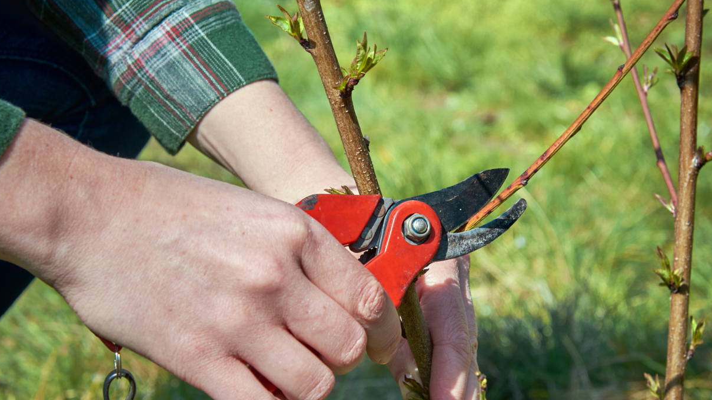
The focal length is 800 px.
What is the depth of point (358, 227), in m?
0.362
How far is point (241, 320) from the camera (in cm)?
29.9
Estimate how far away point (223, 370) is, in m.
0.307
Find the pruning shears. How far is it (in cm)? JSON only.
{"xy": [388, 256], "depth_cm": 35.7}
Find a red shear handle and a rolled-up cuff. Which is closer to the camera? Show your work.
Red shear handle: pixel (383, 268), depth ~ 35.5 cm
Rolled-up cuff: pixel (189, 69), depth ~ 43.3 cm
Depths: 35.5 < 43.3
Closer to the camera: red shear handle
